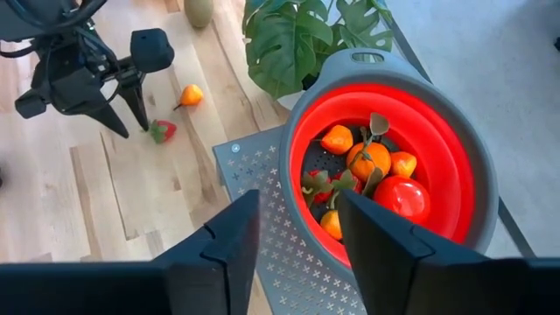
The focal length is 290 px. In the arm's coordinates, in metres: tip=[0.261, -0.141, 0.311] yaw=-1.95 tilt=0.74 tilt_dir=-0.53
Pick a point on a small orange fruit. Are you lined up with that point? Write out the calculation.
Small orange fruit: at (190, 94)
Going straight down, the gripper lands at: (255, 250)
Offset right in the image: about -0.110 m
Offset up in the image: about 0.227 m
Image right, in the arm's axes = (cos(yaw), sin(yaw)) = (cos(-1.95), sin(-1.95)) = (-0.370, -0.929)
Image up, in the arm's axes = (-sin(yaw), cos(yaw)) = (0.929, -0.370)
Move = offset right * image right + offset up * image up = -0.110 * (-0.370, -0.929) + 0.227 * (0.929, -0.370) = (0.252, 0.018) m
Target = tip + move = (0.261, -0.141) + (0.252, 0.018) = (0.513, -0.123) m
Length of the move = sqrt(0.252^2 + 0.018^2) = 0.253 m
Lined up (within 0.02 m)? 0.253 >= 0.02, so no
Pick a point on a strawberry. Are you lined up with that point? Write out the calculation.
Strawberry: at (164, 131)
Going straight down, the gripper lands at: (255, 250)
Offset right in the image: about -0.143 m
Offset up in the image: about 0.167 m
Image right, in the arm's axes = (cos(yaw), sin(yaw)) = (cos(-1.95), sin(-1.95)) = (-0.370, -0.929)
Image up, in the arm's axes = (-sin(yaw), cos(yaw)) = (0.929, -0.370)
Move = offset right * image right + offset up * image up = -0.143 * (-0.370, -0.929) + 0.167 * (0.929, -0.370) = (0.208, 0.071) m
Target = tip + move = (0.261, -0.141) + (0.208, 0.071) = (0.469, -0.070) m
Length of the move = sqrt(0.208^2 + 0.071^2) = 0.220 m
Lined up (within 0.02 m)? 0.220 >= 0.02, so no
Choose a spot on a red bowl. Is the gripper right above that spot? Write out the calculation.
Red bowl: at (437, 149)
Going straight down, the gripper lands at: (255, 250)
Offset right in the image: about 0.175 m
Offset up in the image: about 0.092 m
Image right, in the arm's axes = (cos(yaw), sin(yaw)) = (cos(-1.95), sin(-1.95)) = (-0.370, -0.929)
Image up, in the arm's axes = (-sin(yaw), cos(yaw)) = (0.929, -0.370)
Move = offset right * image right + offset up * image up = 0.175 * (-0.370, -0.929) + 0.092 * (0.929, -0.370) = (0.021, -0.197) m
Target = tip + move = (0.261, -0.141) + (0.021, -0.197) = (0.282, -0.338) m
Length of the move = sqrt(0.021^2 + (-0.197)^2) = 0.198 m
Lined up (within 0.02 m)? 0.198 >= 0.02, so no
